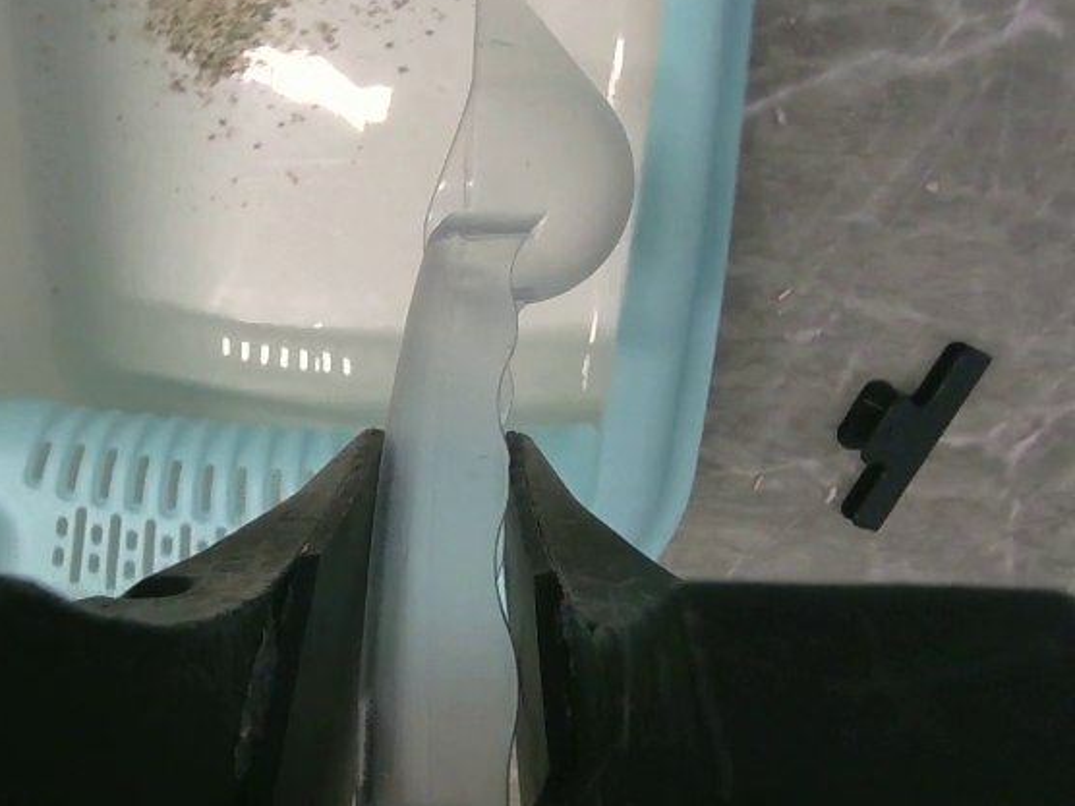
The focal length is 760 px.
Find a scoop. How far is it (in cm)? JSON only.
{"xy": [530, 203], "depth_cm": 16.5}
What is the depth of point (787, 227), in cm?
34.9
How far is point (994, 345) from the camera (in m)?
0.357
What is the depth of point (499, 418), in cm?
13.7
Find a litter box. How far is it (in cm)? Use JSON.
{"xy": [128, 271], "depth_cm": 36.8}
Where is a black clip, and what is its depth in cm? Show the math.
Position in the image: (892, 426)
Opposite edges: (857, 396), (932, 447)
Size in the image = sqrt((932 - 857)**2 + (447 - 396)**2) = 91 px
Physical size ~ 4.4 cm
Distance = focal length * physical size / size in the image = 760 * 4.4 / 91 = 36.7 cm
